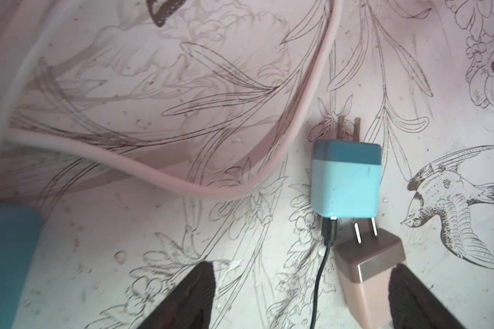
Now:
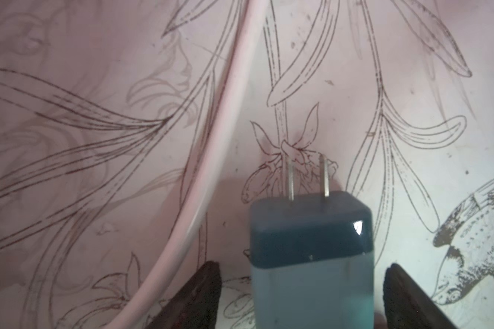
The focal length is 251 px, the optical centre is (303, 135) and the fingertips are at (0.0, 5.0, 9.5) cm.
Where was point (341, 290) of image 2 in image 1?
[365, 182]
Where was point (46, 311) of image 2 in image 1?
[199, 179]
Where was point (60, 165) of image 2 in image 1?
[220, 101]
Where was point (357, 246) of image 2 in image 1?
[375, 160]
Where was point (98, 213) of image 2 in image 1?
[234, 131]
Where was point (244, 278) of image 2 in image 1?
[303, 184]
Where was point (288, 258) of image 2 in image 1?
[342, 159]
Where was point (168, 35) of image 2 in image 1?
[282, 44]
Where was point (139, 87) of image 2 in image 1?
[265, 68]
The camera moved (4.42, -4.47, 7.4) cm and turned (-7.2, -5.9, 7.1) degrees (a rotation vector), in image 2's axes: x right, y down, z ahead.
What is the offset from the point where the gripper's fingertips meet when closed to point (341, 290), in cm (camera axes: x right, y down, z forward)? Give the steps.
Match in image 1: (365, 182)
Lens distortion: small
Corrected for the turn = (365, 182) rotated by (7.2, 5.9, -7.1) degrees = (396, 141)
Parallax in y = 141 − 290 = -149 px
Pixels from centre = 141 − 135 = 6 px
Depth = (focal length × move down − pixels from centre × move ahead) / parallax = (251 × (-4.47) − 6 × 7.4) / (-149) = (-1121.97 − 44.4) / (-149) = -1166.37 / (-149) = 7.8 cm
Right of the camera ≈ 1.2 cm
Down from the camera ≈ 4.5 cm
From the fingertips = (right, down, depth) − fingertips = (1.2, 4.5, 7.8) − (0.0, 5.0, 9.5) = (1.2, -0.5, -1.7) cm
Between the fingers? maybe
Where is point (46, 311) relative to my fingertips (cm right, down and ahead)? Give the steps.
Match in image 1: (199, 179)
Lens distortion: small
Corrected for the turn = (199, 179) rotated by (7.2, 5.9, -7.1) degrees = (233, 156)
Parallax in x = 233 − 46 = 187 px
Pixels from centre = 233 − 303 = -70 px
Depth = (focal length × move right − pixels from centre × move ahead) / parallax = (251 × 4.42 − (-70) × 7.4) / 187 = (1109.42 − (-518)) / 187 = 1627.42 / 187 = 8.7 cm
Right of the camera ≈ -9.0 cm
Down from the camera ≈ 5.8 cm
From the fingertips = (right, down, depth) − fingertips = (-9.0, 5.8, 8.7) − (0.0, 5.0, 9.5) = (-9.0, 0.8, -0.8) cm
Between the fingers? no
